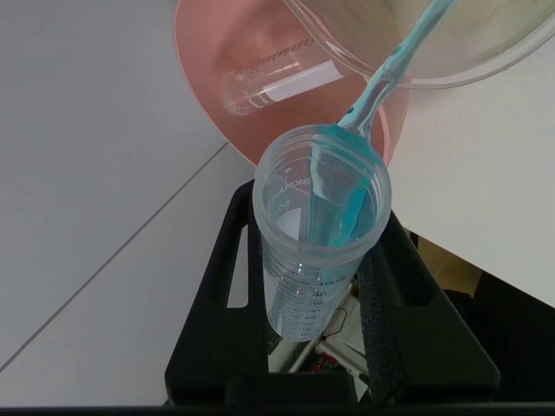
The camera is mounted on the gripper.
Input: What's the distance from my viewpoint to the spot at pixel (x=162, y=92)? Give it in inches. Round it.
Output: 13 inches
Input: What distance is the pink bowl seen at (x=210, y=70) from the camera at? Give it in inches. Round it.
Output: 10 inches
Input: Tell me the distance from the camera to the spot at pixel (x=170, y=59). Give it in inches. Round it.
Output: 12 inches
